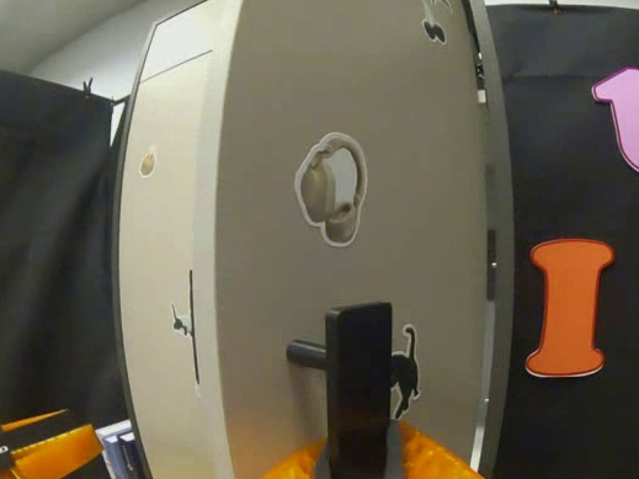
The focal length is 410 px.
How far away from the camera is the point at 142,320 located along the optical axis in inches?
20.73

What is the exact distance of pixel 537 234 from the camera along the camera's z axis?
69.9 cm

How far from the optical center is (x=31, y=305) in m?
1.026

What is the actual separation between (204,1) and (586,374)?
3.517 feet

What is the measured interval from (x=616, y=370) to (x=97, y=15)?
11.237ft

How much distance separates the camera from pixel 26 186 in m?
1.071

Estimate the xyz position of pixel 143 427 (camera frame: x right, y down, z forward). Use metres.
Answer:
(-0.300, 0.343, 0.537)

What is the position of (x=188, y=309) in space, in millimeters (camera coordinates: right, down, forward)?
(-168, 98, 476)

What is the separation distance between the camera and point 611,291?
0.617 m

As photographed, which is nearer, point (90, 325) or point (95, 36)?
point (90, 325)

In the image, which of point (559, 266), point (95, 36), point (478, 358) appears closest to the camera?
point (478, 358)

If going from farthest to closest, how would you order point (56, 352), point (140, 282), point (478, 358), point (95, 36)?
point (95, 36)
point (56, 352)
point (140, 282)
point (478, 358)

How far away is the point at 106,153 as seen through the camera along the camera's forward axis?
133.5 centimetres

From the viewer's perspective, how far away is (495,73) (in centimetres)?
31.1

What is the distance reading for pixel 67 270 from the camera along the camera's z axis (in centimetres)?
114.8

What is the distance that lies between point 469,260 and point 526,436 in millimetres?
699

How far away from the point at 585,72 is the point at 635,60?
0.481 feet

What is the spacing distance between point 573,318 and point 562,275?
0.338 feet

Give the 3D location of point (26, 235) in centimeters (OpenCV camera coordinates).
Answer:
(-98.3, -3.8, 105.5)

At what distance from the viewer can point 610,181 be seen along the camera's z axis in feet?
2.052

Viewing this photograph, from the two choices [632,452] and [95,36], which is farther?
[95,36]

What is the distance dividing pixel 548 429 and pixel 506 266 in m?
0.655

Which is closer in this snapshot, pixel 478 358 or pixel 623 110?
pixel 478 358
